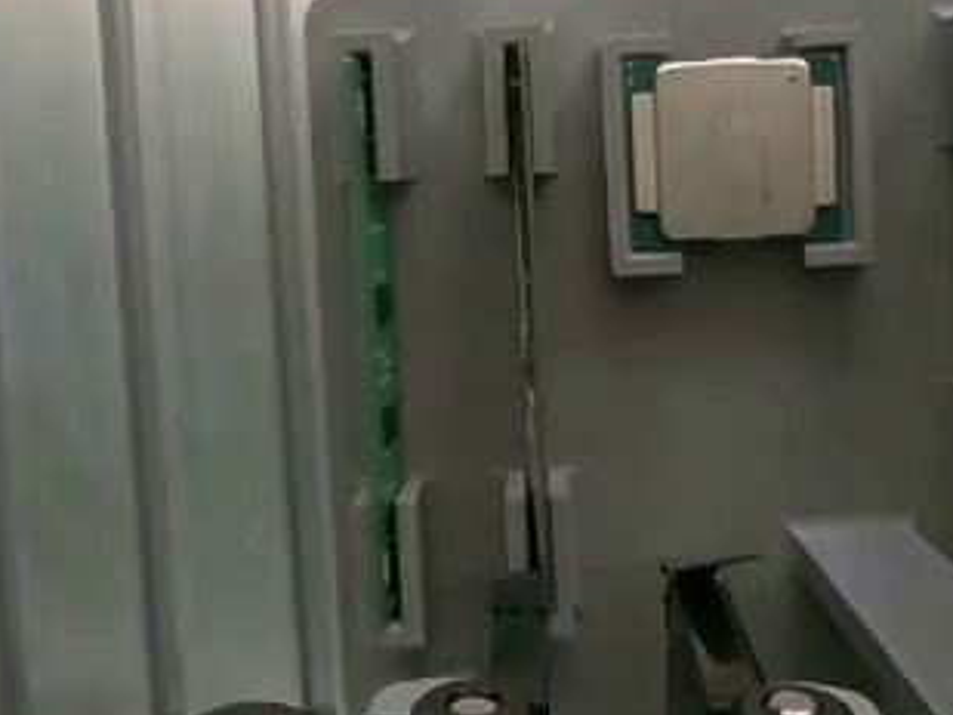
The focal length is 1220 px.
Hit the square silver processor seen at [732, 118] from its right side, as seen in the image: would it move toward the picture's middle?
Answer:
yes
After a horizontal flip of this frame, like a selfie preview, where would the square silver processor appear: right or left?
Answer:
left
